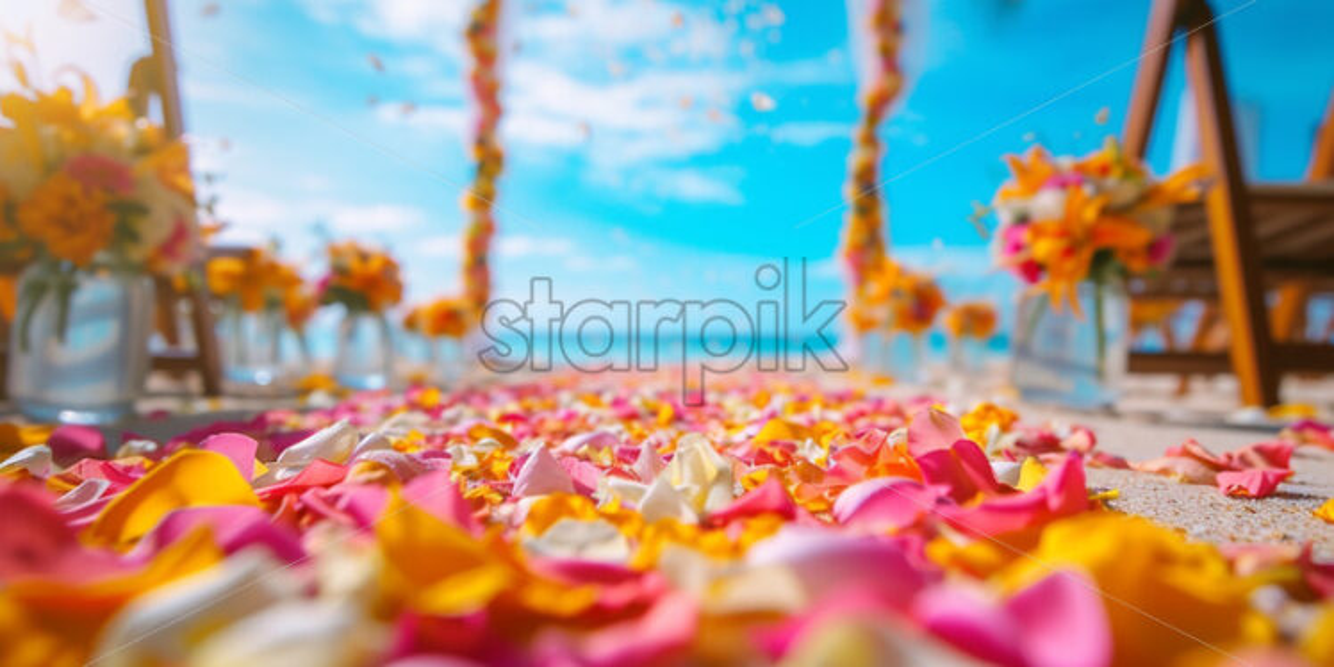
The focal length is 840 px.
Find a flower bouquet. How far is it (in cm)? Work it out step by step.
Pixel: (1079, 264)
Edges: (1054, 400), (1108, 139)
Size in pixels = √((1108 - 1054)² + (400 - 139)²) = 267 px
Actual size ≈ 30.4 cm
Distance = focal length × actual size / size in pixels = 840 × 30.4 / 267 = 95.6 cm
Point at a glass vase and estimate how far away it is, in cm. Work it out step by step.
Pixel: (79, 345)
Edges: (52, 421), (104, 271)
Size in pixels = √((104 - 52)² + (421 - 271)²) = 159 px
Actual size ≈ 16.2 cm
Distance = focal length × actual size / size in pixels = 840 × 16.2 / 159 = 85.6 cm
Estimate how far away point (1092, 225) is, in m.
0.930
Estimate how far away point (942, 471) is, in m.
0.422
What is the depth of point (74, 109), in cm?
82.7
